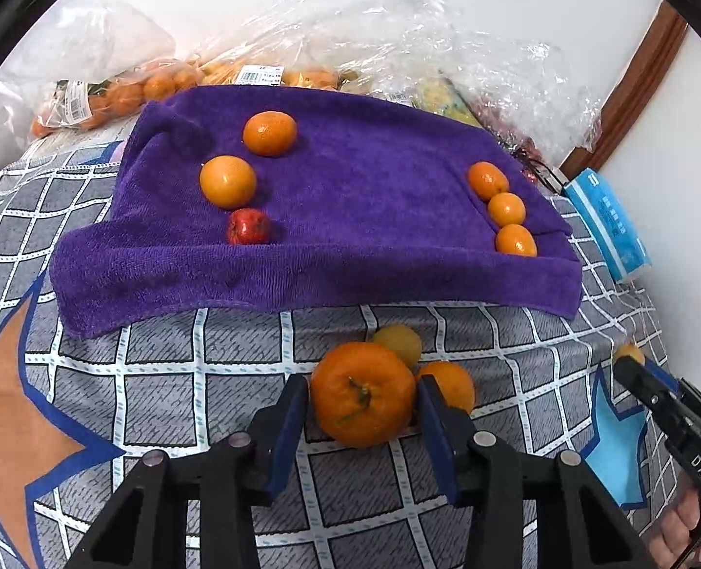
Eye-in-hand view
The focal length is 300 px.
Prompt: How much deeper does pixel x=316, y=185 sit in the image than pixel x=450, y=371?
Response: Around 3.1 inches.

Prompt: i need the depth for the mandarin located at x=362, y=400
Response: Around 3.9 inches.

Prompt: Say whether pixel x=230, y=420 is located less than 3.1 inches from the camera that shot this.
Response: No.

Prompt: Give me the range from the camera to pixel x=134, y=205.
Response: Around 4.7 inches.

